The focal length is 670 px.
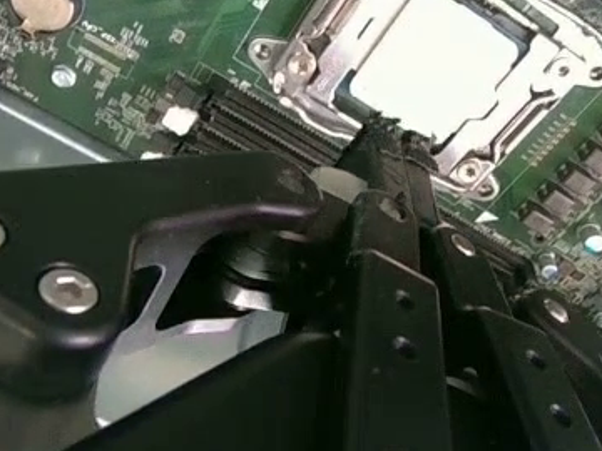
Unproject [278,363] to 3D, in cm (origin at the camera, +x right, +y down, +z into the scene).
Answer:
(-0.3, 1.7, 8.1)

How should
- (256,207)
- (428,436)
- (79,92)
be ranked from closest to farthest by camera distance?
1. (428,436)
2. (256,207)
3. (79,92)

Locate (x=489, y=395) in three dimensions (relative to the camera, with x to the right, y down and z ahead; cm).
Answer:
(2.5, 2.3, 8.8)

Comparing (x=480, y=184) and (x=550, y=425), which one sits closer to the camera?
(x=550, y=425)

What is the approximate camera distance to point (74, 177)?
0.286ft

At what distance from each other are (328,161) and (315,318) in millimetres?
135

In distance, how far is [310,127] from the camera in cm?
23.0

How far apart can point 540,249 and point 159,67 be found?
6.13 inches

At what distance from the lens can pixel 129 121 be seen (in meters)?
0.236

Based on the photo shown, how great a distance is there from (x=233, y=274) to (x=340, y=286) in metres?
0.019

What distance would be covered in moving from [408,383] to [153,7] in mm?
171

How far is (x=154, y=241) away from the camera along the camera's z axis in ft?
0.287

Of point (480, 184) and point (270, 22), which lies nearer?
point (270, 22)

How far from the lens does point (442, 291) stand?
0.362 ft

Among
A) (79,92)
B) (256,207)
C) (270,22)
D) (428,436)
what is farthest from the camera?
(79,92)

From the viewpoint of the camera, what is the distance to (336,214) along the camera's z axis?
0.120 m

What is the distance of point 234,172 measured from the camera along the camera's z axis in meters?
0.105

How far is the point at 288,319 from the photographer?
11.2 cm

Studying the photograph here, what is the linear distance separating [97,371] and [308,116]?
6.33 inches

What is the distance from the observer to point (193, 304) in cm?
10.6

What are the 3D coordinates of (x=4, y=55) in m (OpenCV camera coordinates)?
(-0.100, -0.057, 0.226)

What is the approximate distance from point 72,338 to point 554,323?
0.078 m

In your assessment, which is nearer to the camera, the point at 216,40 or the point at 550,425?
the point at 550,425
